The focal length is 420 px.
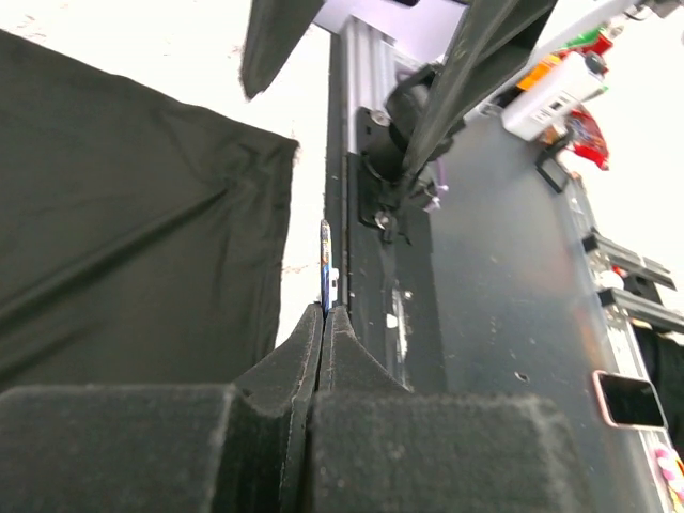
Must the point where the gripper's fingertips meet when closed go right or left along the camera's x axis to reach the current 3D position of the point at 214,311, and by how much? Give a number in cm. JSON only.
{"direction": "left", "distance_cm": 10.9}

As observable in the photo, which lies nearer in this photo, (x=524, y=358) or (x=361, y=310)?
(x=361, y=310)

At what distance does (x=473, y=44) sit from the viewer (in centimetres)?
12.4

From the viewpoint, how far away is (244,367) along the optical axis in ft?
1.191

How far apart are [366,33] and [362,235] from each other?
402 millimetres

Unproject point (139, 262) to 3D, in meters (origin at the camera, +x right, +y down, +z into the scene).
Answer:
(-0.175, 0.001, 0.354)

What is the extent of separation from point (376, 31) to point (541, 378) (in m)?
0.614

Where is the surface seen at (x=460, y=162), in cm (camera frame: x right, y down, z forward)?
(18.8, -16.1, 68.1)

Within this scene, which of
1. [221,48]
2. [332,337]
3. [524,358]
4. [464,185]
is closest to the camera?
[332,337]

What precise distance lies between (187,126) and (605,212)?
854 mm

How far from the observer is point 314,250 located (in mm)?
457

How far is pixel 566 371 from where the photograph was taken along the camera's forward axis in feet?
1.961

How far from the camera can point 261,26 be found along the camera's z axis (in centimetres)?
14.0

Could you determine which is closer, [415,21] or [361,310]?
[361,310]

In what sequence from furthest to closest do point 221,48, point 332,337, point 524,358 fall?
1. point 524,358
2. point 221,48
3. point 332,337

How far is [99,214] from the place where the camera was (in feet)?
1.160

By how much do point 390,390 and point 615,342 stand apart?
0.774 m

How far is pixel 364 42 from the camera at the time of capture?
2.247 feet

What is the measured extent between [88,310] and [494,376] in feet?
1.455

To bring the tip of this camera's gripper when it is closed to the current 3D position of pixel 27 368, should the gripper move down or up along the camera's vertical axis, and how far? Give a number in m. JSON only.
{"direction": "down", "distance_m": 0.054}

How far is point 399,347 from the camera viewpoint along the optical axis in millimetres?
460

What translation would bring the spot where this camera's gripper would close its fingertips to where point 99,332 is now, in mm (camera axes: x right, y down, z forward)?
(-181, 36, 168)

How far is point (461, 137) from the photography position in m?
0.718

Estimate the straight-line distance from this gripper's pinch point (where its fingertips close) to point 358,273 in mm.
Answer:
328

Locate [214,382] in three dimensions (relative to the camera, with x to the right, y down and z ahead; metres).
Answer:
(-0.108, 0.099, 0.344)

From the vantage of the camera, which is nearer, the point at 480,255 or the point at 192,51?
the point at 192,51

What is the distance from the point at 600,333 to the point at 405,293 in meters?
0.404
